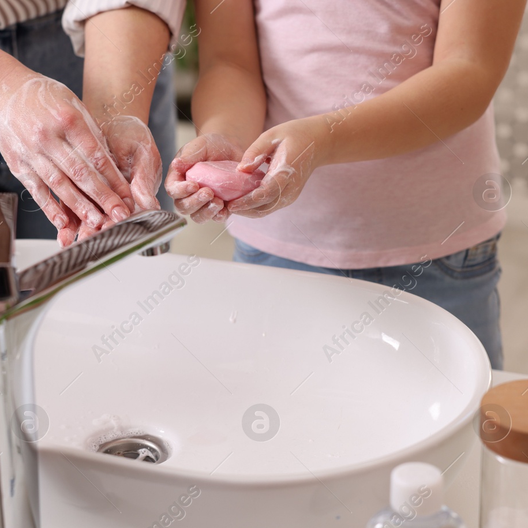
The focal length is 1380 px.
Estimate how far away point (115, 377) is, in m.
1.230
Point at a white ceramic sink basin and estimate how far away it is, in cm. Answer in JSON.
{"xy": [161, 396], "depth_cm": 121.1}
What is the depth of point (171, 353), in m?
1.247
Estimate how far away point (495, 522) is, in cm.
89.1
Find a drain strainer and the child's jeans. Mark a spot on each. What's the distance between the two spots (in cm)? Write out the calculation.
Drain strainer: at (136, 449), depth ≈ 116.7 cm
Child's jeans: at (432, 283), depth ≈ 139.9 cm
Difference in the image plane ≈ 33.1 cm
Depth difference = 139.9 − 116.7 = 23.2 cm
Straight-line distance = √(difference in the image plane² + depth difference²) = √(33.1² + 23.2²) = 40.4 cm
